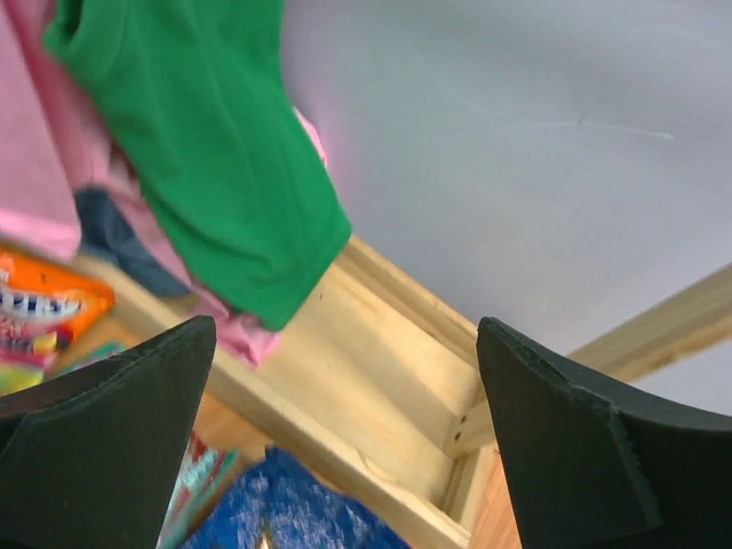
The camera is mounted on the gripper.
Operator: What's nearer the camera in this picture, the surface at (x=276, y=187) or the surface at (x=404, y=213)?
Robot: the surface at (x=276, y=187)
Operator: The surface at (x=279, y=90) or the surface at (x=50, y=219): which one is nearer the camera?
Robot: the surface at (x=50, y=219)
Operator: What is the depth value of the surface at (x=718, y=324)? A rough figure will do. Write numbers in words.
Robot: two hundred sixty-nine millimetres
